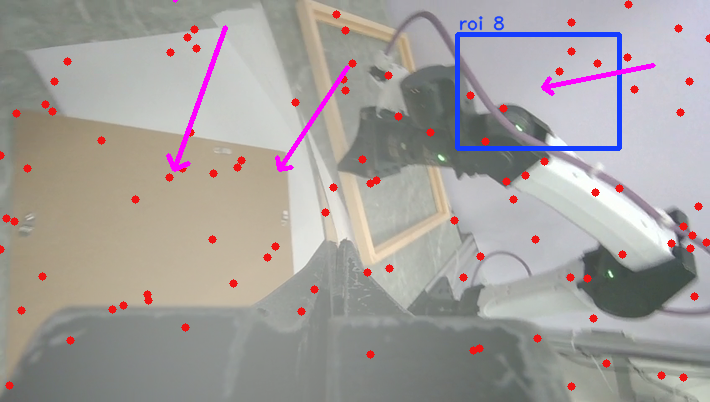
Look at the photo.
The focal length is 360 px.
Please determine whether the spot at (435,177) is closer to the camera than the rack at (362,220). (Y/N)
N

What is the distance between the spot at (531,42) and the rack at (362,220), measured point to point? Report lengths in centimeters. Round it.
Approximately 49 cm

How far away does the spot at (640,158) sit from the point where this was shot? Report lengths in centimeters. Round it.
Approximately 67 cm

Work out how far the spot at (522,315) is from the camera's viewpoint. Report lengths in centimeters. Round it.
Approximately 58 cm

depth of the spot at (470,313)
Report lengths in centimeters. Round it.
Approximately 65 cm

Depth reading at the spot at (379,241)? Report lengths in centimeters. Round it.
Approximately 68 cm

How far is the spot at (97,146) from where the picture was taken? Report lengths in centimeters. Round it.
Approximately 37 cm

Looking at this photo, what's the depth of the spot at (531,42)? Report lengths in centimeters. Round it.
Approximately 71 cm

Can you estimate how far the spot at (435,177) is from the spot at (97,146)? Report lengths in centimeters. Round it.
Approximately 67 cm

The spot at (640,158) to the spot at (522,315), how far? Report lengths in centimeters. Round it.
Approximately 39 cm

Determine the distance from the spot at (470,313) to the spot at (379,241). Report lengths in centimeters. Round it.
Approximately 21 cm

